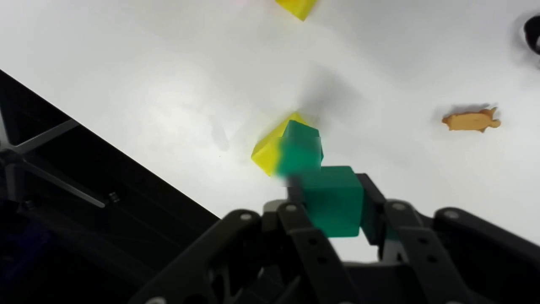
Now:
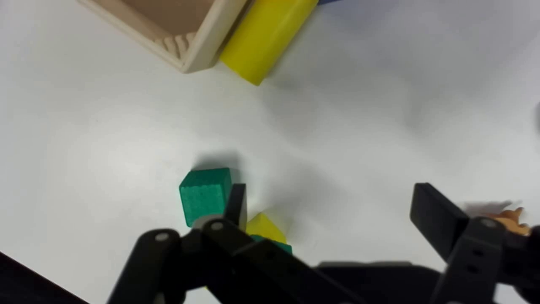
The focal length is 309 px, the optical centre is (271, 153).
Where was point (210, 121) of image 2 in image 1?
[260, 39]
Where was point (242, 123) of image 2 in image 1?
[284, 40]
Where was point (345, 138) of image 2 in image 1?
[361, 51]
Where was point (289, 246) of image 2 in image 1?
[317, 130]
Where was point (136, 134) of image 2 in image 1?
[205, 49]
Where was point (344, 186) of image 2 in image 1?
[359, 91]
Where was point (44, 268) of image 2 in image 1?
[137, 154]
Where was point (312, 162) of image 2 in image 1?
[335, 71]
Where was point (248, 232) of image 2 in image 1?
[286, 124]
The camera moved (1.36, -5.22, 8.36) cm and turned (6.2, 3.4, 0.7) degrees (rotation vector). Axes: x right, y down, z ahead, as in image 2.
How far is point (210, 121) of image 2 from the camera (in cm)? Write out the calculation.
In image 1: (260, 39)
Lens distortion: small
With the camera's turn undone = (260, 39) rotated by (-6.2, -3.4, -0.7) degrees = (241, 76)
Disparity in y = 76 - 121 = -45 px
Pixels from centre = 76 - 153 = -77 px
Depth = (focal length · move down - pixels from centre · move ahead) / disparity = (309 · (-5.22) - (-77) · 8.36) / (-45) = (-1612.98 - (-643.72)) / (-45) = -969.26 / (-45) = 21.5 cm
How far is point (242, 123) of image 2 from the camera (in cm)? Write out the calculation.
In image 1: (284, 40)
Lens distortion: small
With the camera's turn undone = (284, 40) rotated by (-6.2, -3.4, -0.7) degrees = (264, 77)
Disparity in y = 77 - 123 = -46 px
Pixels from centre = 77 - 153 = -76 px
Depth = (focal length · move down - pixels from centre · move ahead) / disparity = (309 · (-5.22) - (-76) · 8.36) / (-46) = (-1612.98 - (-635.36)) / (-46) = -977.62 / (-46) = 21.3 cm
